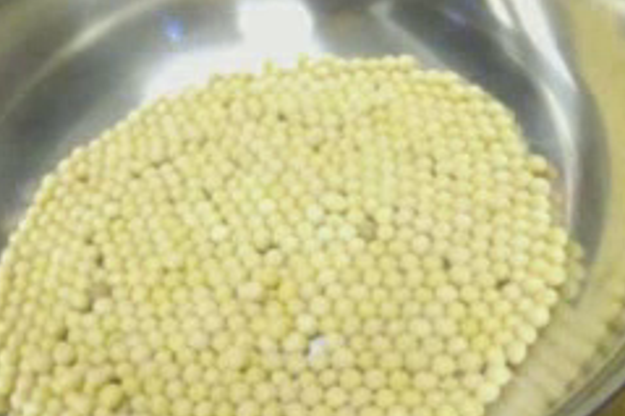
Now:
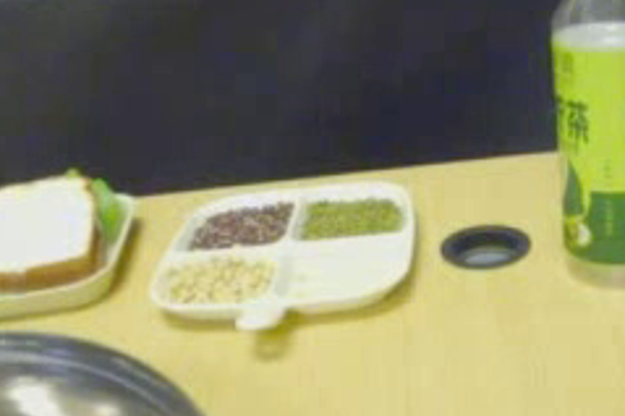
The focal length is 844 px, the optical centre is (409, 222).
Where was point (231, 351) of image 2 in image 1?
out of view
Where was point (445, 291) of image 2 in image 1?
out of view
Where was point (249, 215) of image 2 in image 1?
out of view
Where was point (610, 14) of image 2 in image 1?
out of view
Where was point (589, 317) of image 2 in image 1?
out of view
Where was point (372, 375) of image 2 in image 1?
out of view
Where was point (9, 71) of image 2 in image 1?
out of view
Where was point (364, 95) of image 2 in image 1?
out of view
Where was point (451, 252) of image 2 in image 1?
out of view
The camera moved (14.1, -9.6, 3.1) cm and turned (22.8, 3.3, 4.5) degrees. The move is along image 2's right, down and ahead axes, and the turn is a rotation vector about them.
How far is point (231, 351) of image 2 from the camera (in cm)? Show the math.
Match in image 1: out of view, so can't triangulate
Depth by eye ~ 43.8 cm
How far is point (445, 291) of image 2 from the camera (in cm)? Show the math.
Match in image 1: out of view, so can't triangulate
Depth by eye ~ 46.7 cm
